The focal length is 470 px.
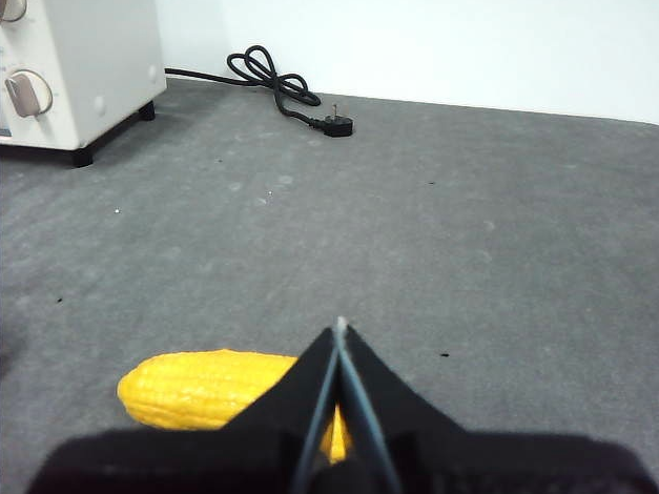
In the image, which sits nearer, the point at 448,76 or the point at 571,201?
the point at 571,201

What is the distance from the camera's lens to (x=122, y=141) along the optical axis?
0.530m

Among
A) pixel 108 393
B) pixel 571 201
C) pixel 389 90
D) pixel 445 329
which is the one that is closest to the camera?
pixel 108 393

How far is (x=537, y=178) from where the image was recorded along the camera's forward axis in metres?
0.511

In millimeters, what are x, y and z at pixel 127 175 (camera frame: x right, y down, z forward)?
(-194, -69, 463)

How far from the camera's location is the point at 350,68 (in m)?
0.711

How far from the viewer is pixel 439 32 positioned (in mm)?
667

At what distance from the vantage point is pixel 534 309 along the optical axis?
0.327 m

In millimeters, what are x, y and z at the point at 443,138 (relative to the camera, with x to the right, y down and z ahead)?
(144, -139, 600)

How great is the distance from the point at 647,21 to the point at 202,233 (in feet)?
2.131

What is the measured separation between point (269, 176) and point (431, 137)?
0.236m

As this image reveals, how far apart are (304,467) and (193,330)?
0.755 feet

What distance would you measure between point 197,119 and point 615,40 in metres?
0.573

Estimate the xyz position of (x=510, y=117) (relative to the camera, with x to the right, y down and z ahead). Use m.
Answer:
(0.262, -0.189, 0.685)

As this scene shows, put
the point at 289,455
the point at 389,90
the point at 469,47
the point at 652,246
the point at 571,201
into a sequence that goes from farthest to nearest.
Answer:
the point at 389,90 → the point at 469,47 → the point at 571,201 → the point at 652,246 → the point at 289,455

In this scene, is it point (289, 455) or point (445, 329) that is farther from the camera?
point (445, 329)

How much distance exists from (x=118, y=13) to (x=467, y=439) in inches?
21.21

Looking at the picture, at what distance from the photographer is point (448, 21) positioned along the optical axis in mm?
658

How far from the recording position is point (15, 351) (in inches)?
10.72

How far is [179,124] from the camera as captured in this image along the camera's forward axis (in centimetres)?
58.5

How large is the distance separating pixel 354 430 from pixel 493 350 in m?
0.219

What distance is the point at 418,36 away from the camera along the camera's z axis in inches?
26.54

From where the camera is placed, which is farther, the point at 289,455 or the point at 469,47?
the point at 469,47
